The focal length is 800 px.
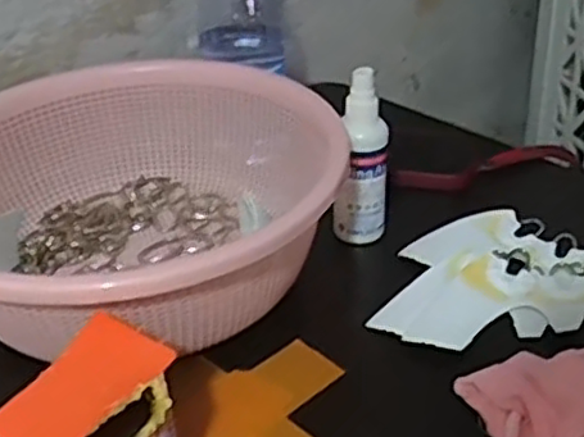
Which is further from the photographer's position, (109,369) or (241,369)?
(241,369)

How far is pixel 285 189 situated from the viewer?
60.2 cm

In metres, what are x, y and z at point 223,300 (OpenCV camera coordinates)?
(-0.038, 0.046, 0.457)

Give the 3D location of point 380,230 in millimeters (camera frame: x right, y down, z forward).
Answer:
(66, 8, 592)

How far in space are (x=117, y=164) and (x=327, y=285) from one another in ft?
0.65

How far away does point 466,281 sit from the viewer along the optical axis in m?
0.54

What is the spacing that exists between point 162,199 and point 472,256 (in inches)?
9.94

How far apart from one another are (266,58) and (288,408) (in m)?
0.32

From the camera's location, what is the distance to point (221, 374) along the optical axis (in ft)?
1.60

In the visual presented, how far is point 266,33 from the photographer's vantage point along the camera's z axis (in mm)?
661

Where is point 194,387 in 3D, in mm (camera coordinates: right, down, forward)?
(-57, 99, 480)

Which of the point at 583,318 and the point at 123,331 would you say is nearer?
the point at 123,331

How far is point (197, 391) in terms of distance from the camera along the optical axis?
478mm

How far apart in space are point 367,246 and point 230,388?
0.565 feet

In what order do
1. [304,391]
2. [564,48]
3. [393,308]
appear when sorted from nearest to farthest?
[304,391]
[393,308]
[564,48]

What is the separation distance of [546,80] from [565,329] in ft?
1.93

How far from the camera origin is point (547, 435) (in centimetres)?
41.0

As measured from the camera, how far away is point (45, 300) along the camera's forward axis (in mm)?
418

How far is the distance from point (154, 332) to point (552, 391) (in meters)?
0.22

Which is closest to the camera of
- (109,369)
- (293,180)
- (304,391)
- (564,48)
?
(109,369)

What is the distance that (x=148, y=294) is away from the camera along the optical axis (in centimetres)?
42.9

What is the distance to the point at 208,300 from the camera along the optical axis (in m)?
0.45

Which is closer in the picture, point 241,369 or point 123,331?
point 123,331
